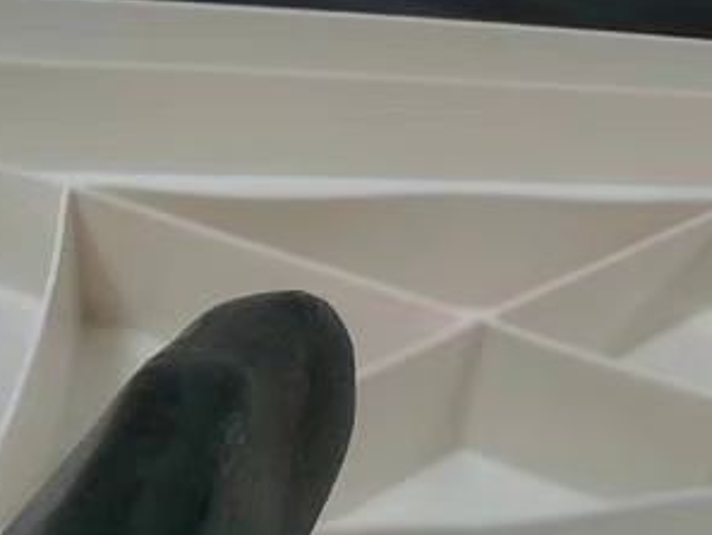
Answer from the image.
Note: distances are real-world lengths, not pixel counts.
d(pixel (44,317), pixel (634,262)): 5 inches.
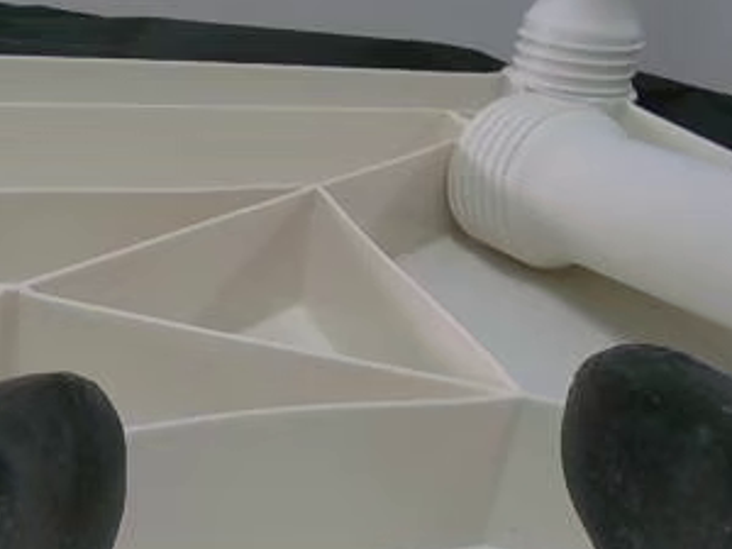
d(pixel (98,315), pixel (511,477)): 3 inches.
